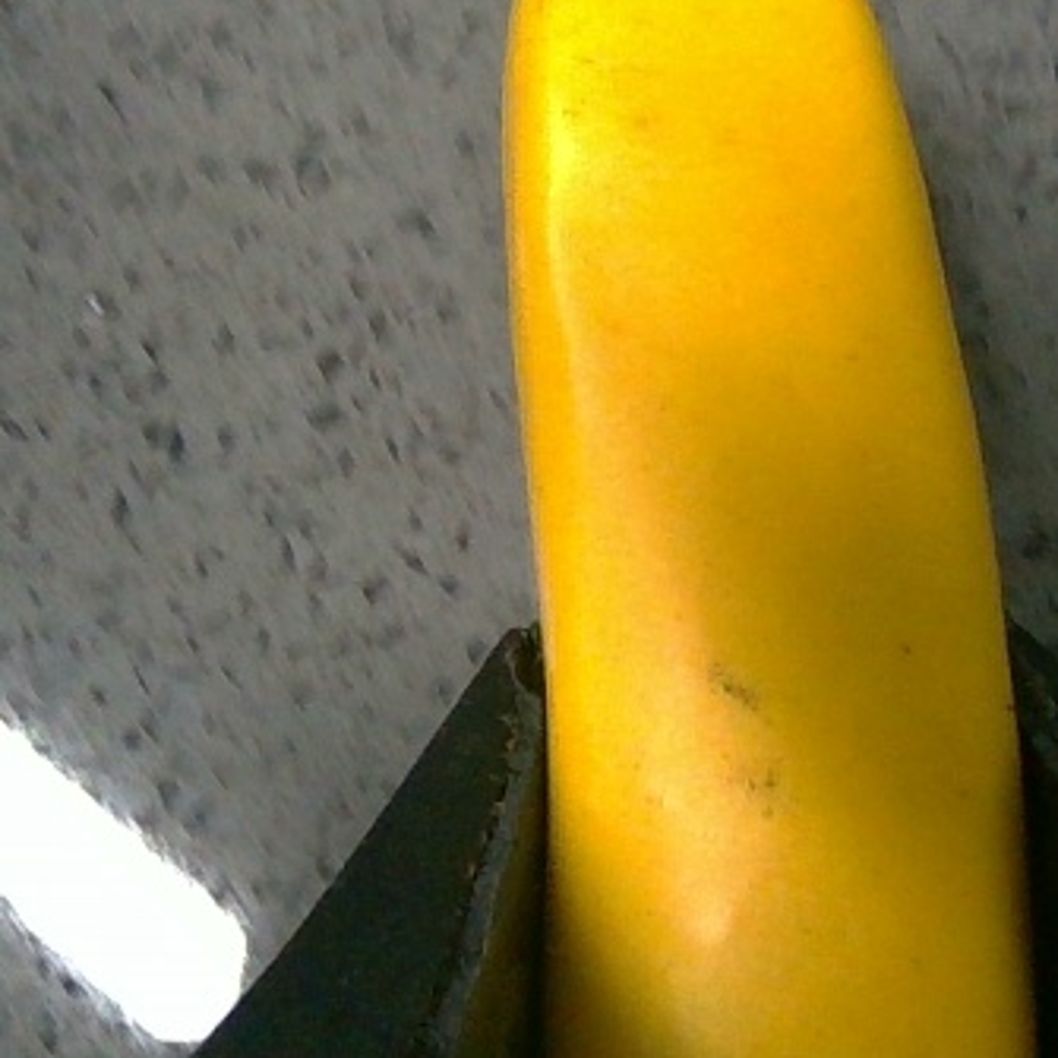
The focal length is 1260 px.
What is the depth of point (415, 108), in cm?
13.2
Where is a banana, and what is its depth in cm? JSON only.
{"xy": [784, 911], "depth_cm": 7.1}
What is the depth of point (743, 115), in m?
0.084
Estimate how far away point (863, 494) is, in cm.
7.9
